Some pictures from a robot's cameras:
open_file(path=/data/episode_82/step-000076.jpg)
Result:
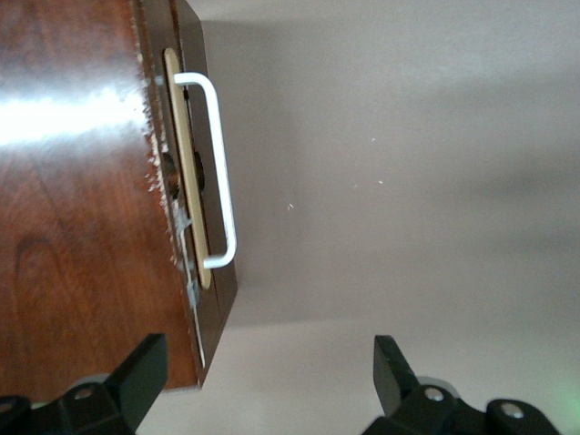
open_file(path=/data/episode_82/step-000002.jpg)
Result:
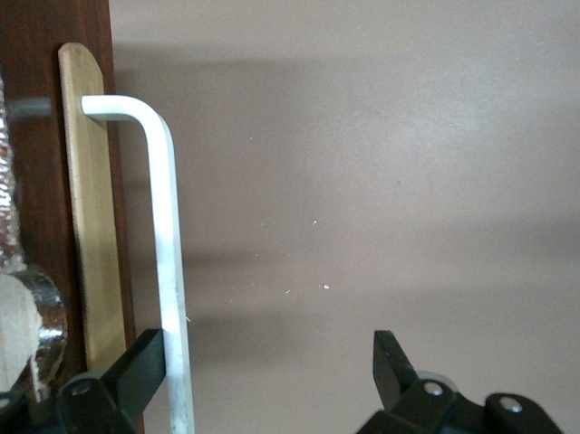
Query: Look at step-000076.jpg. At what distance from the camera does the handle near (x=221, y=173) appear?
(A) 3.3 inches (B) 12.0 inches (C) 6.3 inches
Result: (B) 12.0 inches
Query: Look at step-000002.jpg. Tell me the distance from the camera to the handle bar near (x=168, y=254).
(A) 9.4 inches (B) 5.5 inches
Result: (B) 5.5 inches
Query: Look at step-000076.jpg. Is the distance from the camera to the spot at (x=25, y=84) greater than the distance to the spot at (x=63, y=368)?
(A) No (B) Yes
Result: (A) No
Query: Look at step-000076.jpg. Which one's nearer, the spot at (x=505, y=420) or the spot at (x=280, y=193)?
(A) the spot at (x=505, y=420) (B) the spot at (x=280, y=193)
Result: (A) the spot at (x=505, y=420)
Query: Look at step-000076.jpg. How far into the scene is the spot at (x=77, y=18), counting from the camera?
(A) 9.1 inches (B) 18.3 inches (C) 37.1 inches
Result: (A) 9.1 inches
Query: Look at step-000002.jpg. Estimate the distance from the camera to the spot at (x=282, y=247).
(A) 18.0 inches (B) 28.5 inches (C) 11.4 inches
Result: (C) 11.4 inches
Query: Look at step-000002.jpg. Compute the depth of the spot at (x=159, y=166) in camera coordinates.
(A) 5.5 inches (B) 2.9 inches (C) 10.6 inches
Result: (A) 5.5 inches
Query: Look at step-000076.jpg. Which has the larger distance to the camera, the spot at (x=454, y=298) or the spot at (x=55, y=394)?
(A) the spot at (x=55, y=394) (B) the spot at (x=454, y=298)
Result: (B) the spot at (x=454, y=298)
